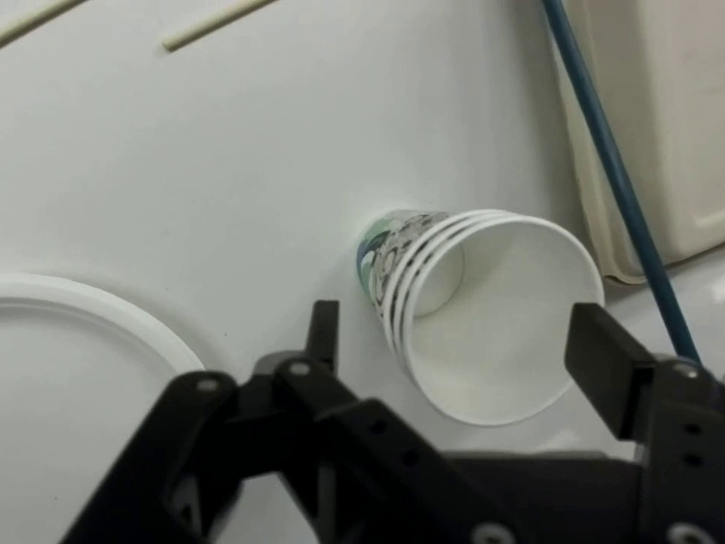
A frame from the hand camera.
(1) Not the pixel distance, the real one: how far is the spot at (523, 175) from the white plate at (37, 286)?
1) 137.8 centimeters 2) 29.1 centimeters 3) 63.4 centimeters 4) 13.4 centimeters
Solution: 2
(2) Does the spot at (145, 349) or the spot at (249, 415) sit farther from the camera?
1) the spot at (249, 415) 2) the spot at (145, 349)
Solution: 2
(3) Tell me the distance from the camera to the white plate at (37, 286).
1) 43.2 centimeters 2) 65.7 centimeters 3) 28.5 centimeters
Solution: 3
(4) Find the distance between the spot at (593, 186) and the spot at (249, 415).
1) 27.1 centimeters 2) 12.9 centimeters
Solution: 1
